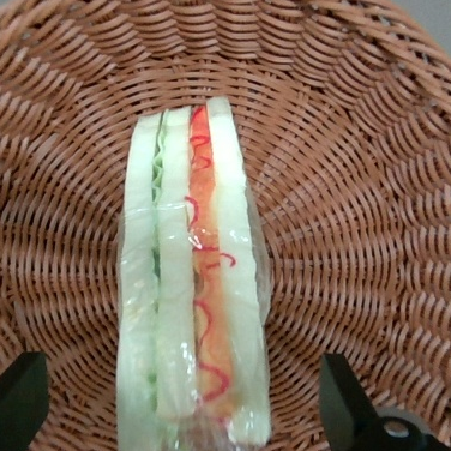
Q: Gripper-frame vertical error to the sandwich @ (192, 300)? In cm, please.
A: up: 2.4 centimetres
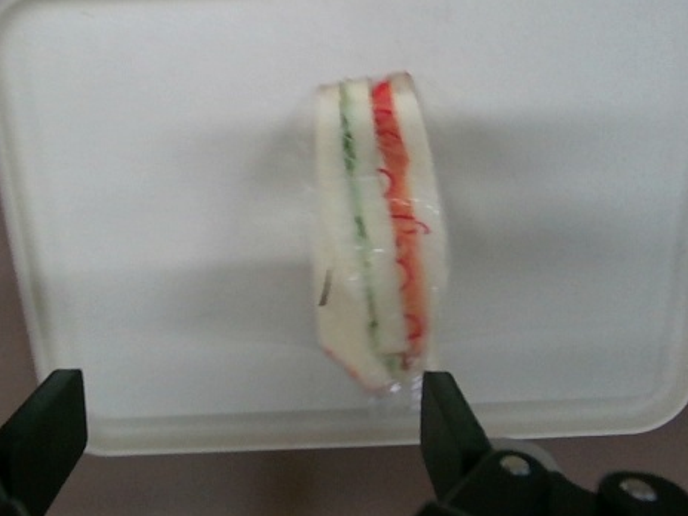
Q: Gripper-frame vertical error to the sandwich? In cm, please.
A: up: 2.4 centimetres
